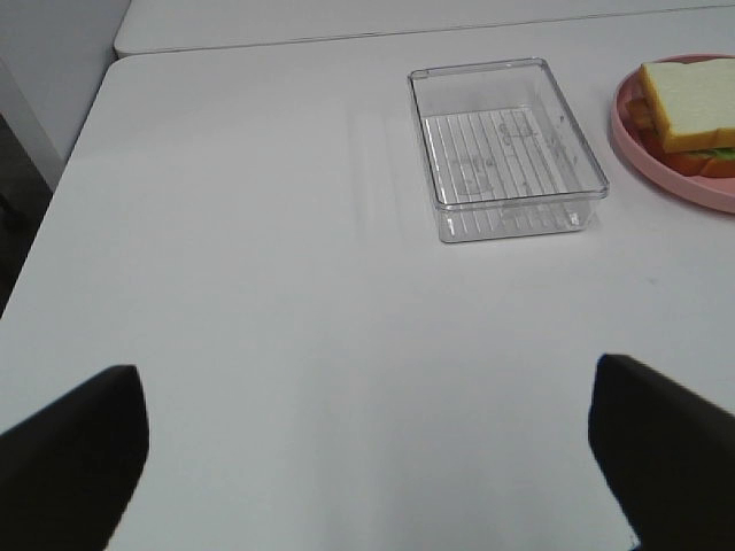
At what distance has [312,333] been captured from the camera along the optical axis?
1.376 ft

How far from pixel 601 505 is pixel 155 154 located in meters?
0.482

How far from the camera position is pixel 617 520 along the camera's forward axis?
1.073 feet

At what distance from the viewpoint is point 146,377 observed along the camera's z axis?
0.402 meters

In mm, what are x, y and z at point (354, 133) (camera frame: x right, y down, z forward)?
(-11, -118, 571)

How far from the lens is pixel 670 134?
47.5 centimetres

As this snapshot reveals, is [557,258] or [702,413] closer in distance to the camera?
[702,413]

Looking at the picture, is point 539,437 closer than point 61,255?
Yes

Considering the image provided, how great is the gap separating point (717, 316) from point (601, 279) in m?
0.081

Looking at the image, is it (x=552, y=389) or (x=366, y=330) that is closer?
(x=552, y=389)

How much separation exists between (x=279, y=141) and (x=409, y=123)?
13.3cm

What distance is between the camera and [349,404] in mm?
381

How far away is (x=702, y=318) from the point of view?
0.412m

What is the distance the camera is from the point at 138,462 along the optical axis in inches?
4.59

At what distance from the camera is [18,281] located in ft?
1.535

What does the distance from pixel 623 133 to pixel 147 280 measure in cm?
43.0

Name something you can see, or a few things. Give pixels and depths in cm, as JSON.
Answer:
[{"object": "sandwich", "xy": [689, 109], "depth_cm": 48.7}]

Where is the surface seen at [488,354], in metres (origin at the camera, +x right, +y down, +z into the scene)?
(0.087, 0.073, 0.401)
